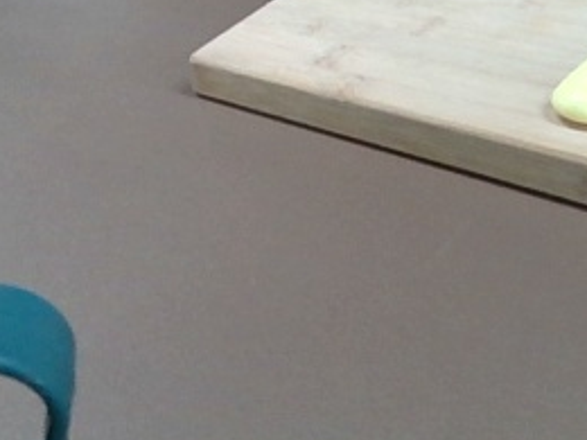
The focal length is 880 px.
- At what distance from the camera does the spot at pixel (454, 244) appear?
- roughly 26.1 cm
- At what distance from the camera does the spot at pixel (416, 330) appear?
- roughly 23.4 cm
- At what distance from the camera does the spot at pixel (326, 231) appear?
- roughly 26.8 cm
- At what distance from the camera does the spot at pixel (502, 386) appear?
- roughly 21.7 cm
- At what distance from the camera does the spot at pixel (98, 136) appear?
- roughly 32.1 cm
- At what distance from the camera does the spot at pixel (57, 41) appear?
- roughly 39.0 cm
